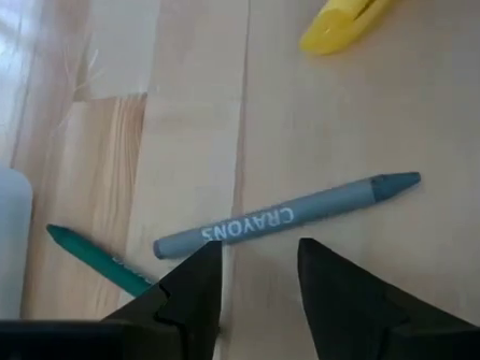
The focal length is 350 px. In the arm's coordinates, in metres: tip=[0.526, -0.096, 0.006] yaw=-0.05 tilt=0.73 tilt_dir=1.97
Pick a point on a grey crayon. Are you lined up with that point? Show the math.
Grey crayon: pixel (287, 215)
Where the gripper would land if it went straight down: (265, 258)
Error right in the picture ≈ 0.008 m
Error up in the picture ≈ 0.013 m
Picture right, in the arm's axes = (cos(yaw), sin(yaw)) = (cos(-0.05), sin(-0.05)) = (0.999, -0.050)
Picture up, in the arm's axes = (-sin(yaw), cos(yaw)) = (0.050, 0.999)
Move = error right · picture right + error up · picture up = 0.008 · (0.999, -0.050) + 0.013 · (0.050, 0.999) = (0.009, 0.013) m
New position = tip + move = (0.526, -0.096) + (0.009, 0.013) = (0.535, -0.083) m
Length of the move = √(0.009² + 0.013²) = 0.016 m
Lined up (within 0.02 m)? 0.016 < 0.02, so yes
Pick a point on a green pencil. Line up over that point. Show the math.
Green pencil: pixel (99, 259)
Where the gripper would land if it went straight down: (265, 258)
Error right in the picture ≈ -0.063 m
Error up in the picture ≈ 0.002 m
Picture right, in the arm's axes = (cos(yaw), sin(yaw)) = (cos(-0.05), sin(-0.05)) = (0.999, -0.050)
Picture up, in the arm's axes = (-sin(yaw), cos(yaw)) = (0.050, 0.999)
Move = error right · picture right + error up · picture up = -0.063 · (0.999, -0.050) + 0.002 · (0.050, 0.999) = (-0.063, 0.005) m
New position = tip + move = (0.526, -0.096) + (-0.063, 0.005) = (0.463, -0.091) m
Length of the move = √((-0.063)² + 0.005²) = 0.063 m
Already lined up (within 0.02 m)? 0.063 ≥ 0.02, so no
